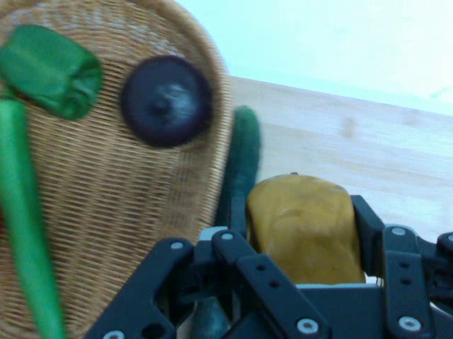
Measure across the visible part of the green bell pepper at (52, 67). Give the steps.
Actual size ≈ 6.1 cm
Edges: (31, 99), (71, 40)
Apparent size = √((71 − 31)² + (99 − 40)²) = 71 px
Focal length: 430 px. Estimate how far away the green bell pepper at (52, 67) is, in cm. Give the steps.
Distance = focal length × actual size ÷ apparent size = 430 × 6.1 ÷ 71 = 36.9 cm
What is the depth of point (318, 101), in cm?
44.1
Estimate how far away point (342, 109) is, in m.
0.44
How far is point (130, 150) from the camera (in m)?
0.41
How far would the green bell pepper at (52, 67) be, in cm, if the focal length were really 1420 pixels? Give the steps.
Distance = focal length × actual size ÷ apparent size = 1420 × 6.1 ÷ 71 = 122.0 cm
